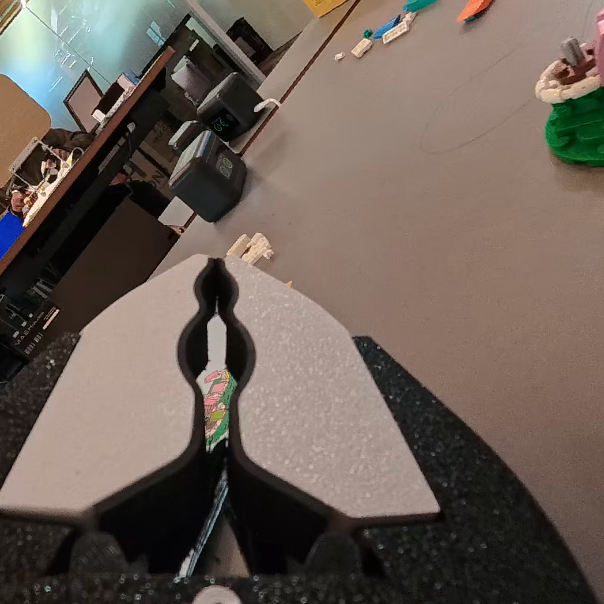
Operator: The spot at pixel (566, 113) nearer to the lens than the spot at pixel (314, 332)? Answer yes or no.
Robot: No.
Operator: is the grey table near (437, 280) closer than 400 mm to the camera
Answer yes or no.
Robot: Yes.
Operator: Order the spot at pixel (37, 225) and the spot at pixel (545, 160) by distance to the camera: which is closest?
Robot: The spot at pixel (545, 160).
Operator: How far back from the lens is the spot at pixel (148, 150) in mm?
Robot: About 3780 mm.
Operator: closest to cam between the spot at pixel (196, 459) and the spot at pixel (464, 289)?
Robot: The spot at pixel (196, 459).
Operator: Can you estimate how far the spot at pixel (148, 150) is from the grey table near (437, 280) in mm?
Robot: About 4061 mm.
